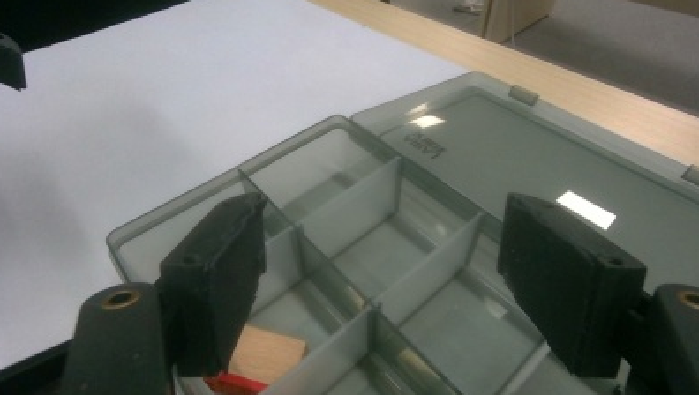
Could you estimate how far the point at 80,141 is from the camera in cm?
27.2

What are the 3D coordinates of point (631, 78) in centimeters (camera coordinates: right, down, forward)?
(111.8, -47.3, 150.8)

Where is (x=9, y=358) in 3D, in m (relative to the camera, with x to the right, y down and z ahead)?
(-0.151, 0.072, 0.170)

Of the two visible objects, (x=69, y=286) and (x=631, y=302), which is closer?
(x=631, y=302)

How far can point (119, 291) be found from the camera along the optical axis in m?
0.065

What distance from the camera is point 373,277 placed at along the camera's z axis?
19.3 cm

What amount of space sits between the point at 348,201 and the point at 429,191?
40 mm

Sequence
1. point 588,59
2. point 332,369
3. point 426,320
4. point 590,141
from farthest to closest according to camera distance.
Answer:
point 588,59, point 590,141, point 426,320, point 332,369

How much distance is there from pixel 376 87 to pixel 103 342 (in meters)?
0.285

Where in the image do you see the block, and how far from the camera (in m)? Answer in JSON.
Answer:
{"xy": [267, 353], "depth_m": 0.150}

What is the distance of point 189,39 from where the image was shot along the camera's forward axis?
37.7 centimetres

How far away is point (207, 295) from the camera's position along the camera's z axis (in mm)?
65

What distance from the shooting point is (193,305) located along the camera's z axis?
0.214 feet

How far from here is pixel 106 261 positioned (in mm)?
203

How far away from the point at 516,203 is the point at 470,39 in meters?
0.370

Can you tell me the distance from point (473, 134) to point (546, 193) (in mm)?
61

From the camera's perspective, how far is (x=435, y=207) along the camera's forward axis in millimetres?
198

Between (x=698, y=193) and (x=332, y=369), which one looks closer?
(x=332, y=369)
